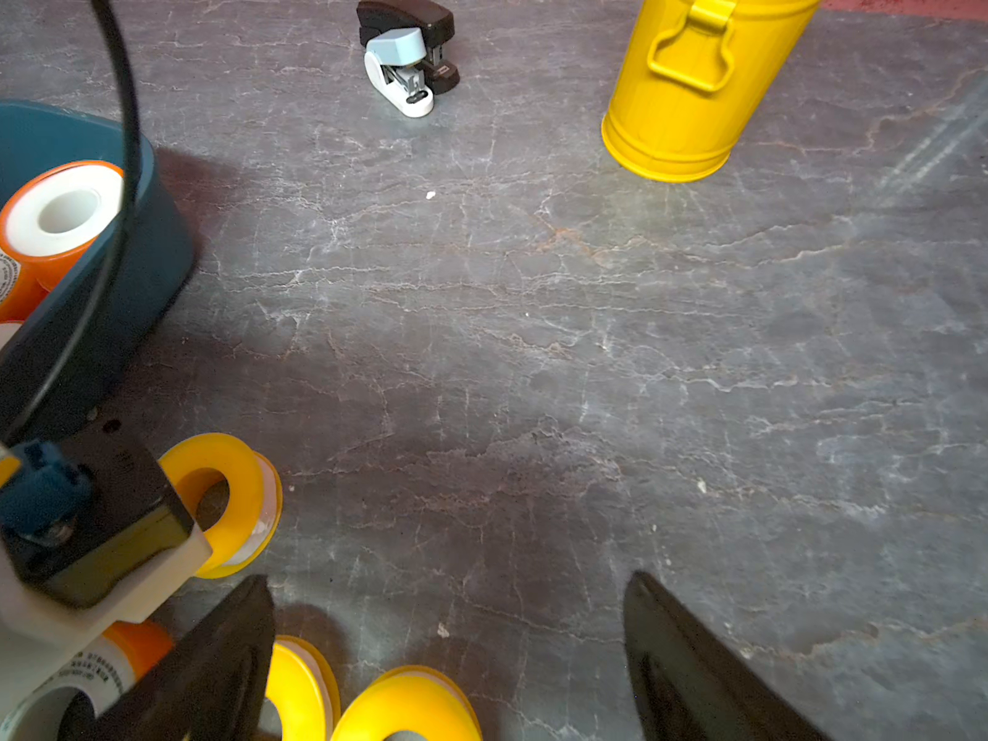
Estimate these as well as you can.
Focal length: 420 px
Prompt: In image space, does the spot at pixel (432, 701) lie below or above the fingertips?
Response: Below.

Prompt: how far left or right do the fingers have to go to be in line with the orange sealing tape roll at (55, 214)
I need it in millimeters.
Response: Left 217mm.

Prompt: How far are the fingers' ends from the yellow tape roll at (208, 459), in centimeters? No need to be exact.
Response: 15cm.

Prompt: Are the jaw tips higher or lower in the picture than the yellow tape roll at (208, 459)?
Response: Lower.

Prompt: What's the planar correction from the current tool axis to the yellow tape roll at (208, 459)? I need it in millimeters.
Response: Left 110mm, down 36mm.

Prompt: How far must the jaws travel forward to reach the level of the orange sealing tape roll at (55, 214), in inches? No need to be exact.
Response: 7in.

